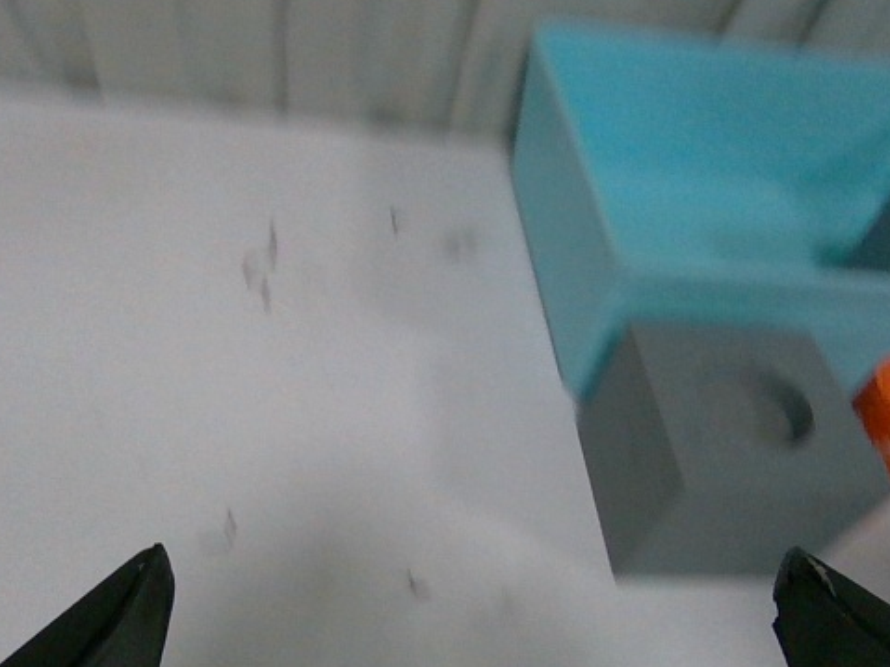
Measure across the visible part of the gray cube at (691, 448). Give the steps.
Real size ≈ 12.5 cm
Opposite edges: (583, 447), (875, 451)
Apparent size = √((875 − 583)² + (451 − 447)²) = 292 px
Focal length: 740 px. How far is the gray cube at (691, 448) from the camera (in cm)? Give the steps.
Depth = focal length × real size ÷ apparent size = 740 × 12.5 ÷ 292 = 31.7 cm
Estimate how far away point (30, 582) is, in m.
0.314
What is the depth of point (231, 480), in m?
0.358
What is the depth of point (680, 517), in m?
0.292
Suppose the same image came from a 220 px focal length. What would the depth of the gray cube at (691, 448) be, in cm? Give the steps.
Depth = focal length × real size ÷ apparent size = 220 × 12.5 ÷ 292 = 9.4 cm
